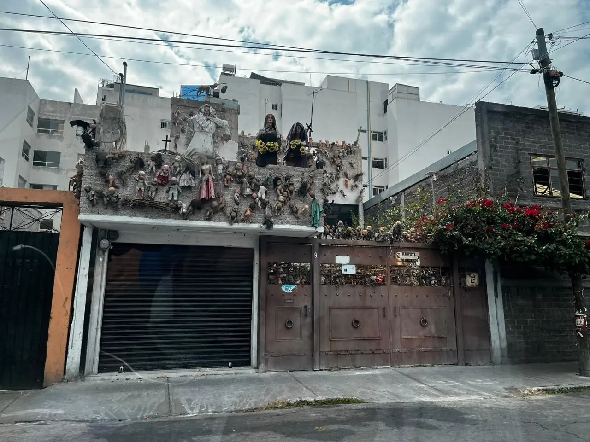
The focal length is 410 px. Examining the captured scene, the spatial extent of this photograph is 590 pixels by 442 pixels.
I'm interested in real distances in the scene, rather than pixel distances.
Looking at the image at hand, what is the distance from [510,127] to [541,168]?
1.41 metres

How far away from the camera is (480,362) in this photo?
9.60 m

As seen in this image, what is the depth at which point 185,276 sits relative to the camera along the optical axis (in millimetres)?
8570

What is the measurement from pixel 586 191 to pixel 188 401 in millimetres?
11411

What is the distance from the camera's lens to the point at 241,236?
8977mm

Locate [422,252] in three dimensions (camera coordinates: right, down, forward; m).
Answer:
(3.02, 0.75, 9.77)

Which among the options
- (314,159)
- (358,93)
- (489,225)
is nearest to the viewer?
(489,225)

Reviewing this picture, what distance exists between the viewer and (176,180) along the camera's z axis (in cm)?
791

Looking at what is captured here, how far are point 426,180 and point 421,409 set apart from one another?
823cm

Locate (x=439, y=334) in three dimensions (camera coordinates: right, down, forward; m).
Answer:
(3.31, 2.60, 9.46)

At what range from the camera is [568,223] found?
8.98 metres

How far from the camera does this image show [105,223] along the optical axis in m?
7.80

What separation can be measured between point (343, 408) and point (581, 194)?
946cm

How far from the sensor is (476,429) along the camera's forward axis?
5.25 m

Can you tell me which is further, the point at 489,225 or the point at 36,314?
the point at 489,225

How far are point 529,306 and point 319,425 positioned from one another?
7205 mm

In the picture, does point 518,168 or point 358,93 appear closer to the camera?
point 518,168

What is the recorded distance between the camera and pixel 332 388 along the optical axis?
23.9 feet

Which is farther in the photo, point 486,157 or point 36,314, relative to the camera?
point 486,157

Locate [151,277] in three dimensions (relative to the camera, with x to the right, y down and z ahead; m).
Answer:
(-2.91, 1.16, 8.38)

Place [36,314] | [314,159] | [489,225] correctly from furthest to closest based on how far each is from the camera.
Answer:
[314,159] > [489,225] > [36,314]

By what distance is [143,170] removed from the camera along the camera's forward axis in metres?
7.92

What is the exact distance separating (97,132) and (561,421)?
9.19m
